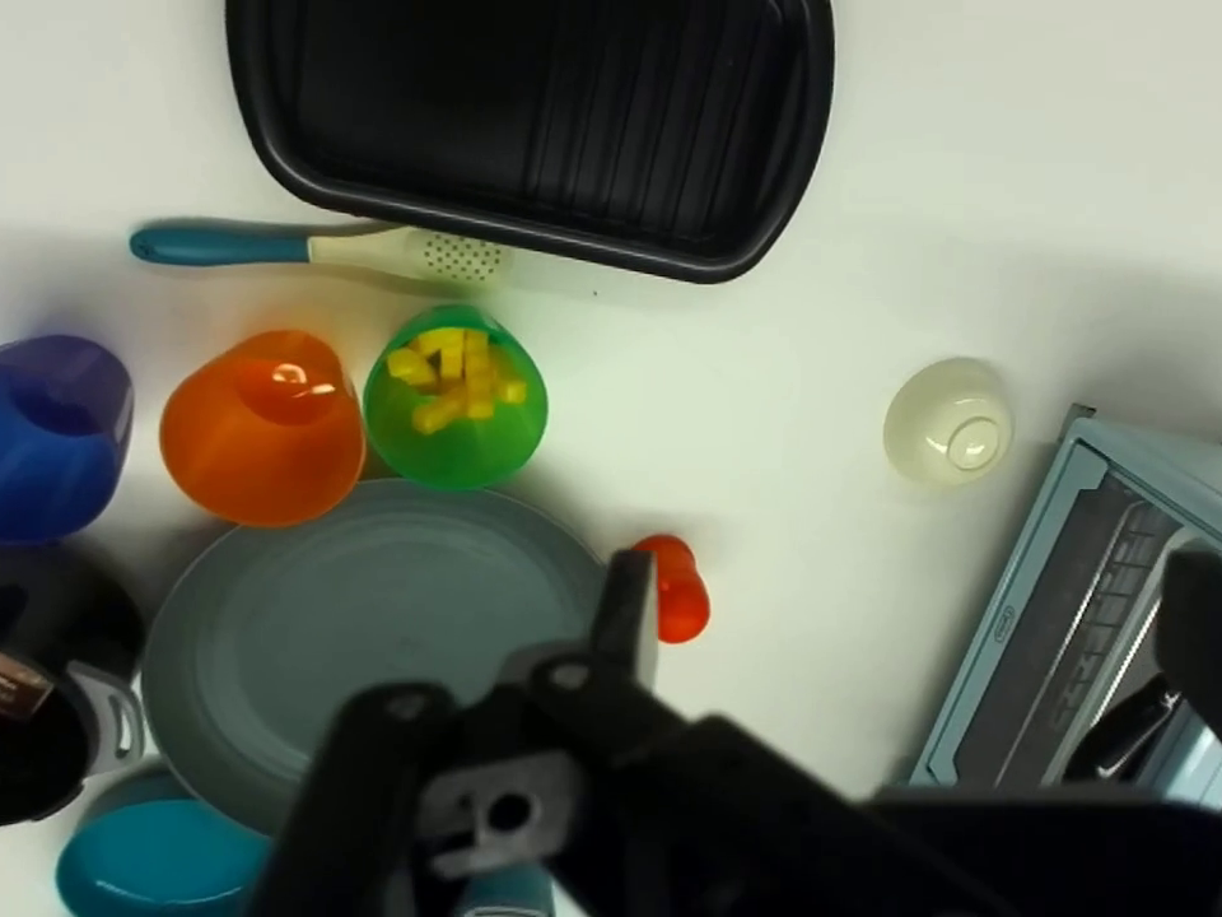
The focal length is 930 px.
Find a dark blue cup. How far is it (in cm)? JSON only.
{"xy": [14, 446], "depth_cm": 41.7}
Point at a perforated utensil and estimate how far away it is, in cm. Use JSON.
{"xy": [236, 245], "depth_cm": 41.4}
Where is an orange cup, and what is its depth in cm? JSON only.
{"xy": [262, 459], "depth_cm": 43.9}
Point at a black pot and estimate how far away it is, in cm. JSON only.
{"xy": [19, 618], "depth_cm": 40.4}
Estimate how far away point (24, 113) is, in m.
0.38
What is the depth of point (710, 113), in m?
0.45
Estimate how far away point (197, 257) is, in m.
0.41
